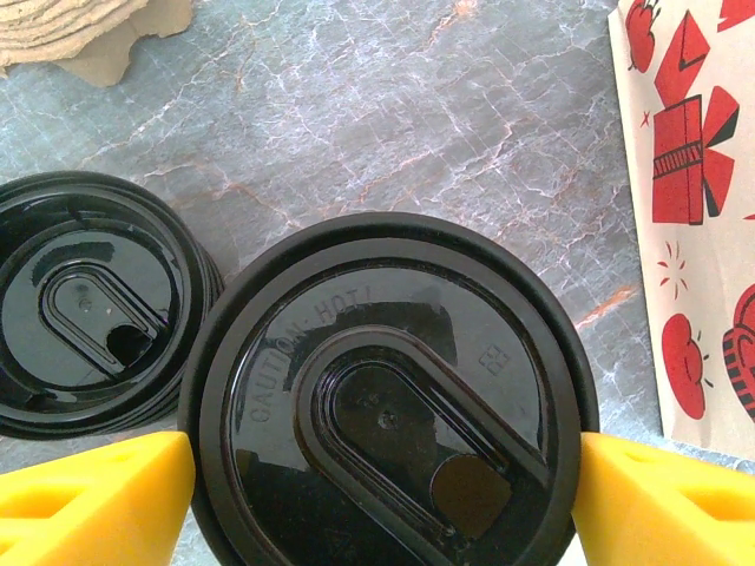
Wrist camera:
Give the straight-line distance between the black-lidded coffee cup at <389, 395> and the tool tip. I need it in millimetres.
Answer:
about 13mm
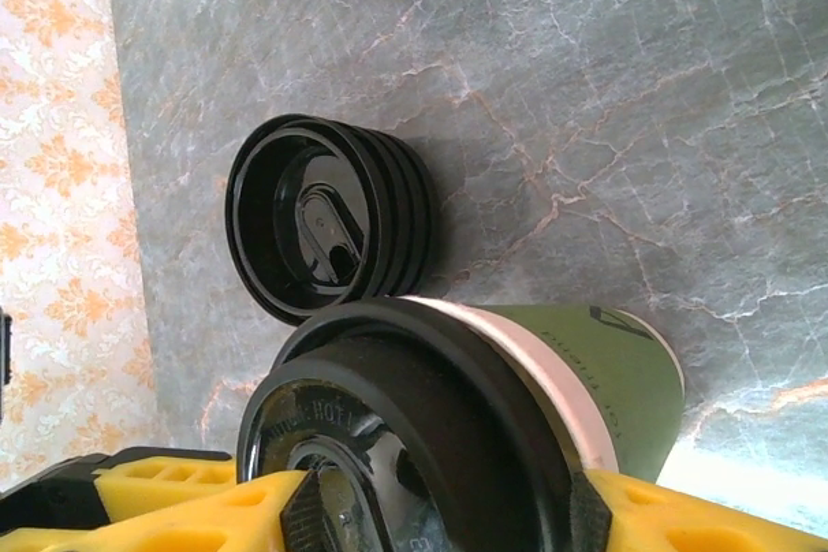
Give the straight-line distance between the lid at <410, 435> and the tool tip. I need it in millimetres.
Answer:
about 12mm
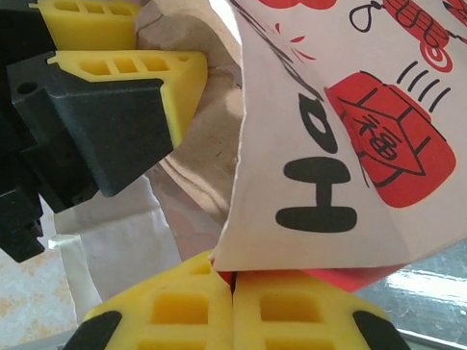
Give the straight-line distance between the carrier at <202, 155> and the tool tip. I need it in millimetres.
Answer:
about 93mm
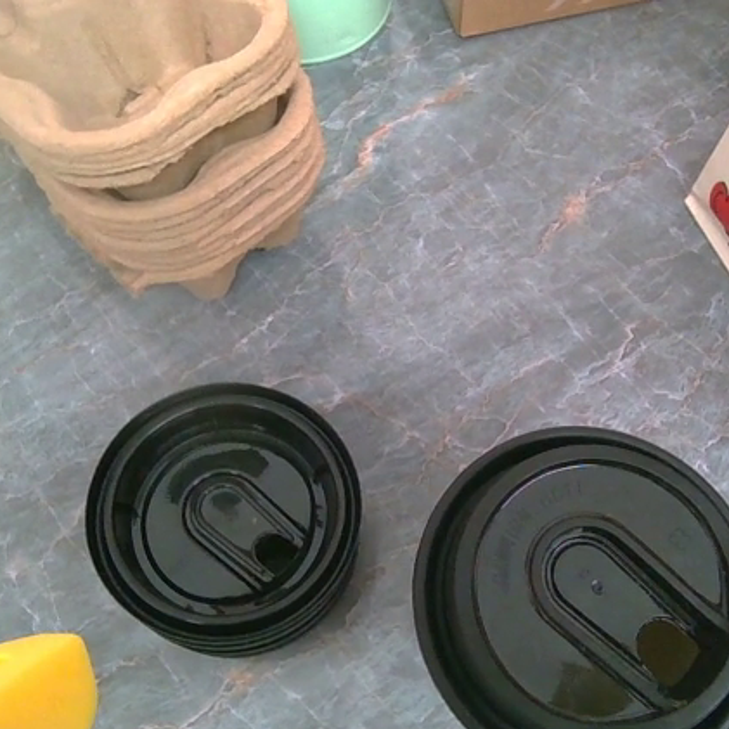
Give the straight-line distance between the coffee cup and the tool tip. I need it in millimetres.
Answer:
about 80mm
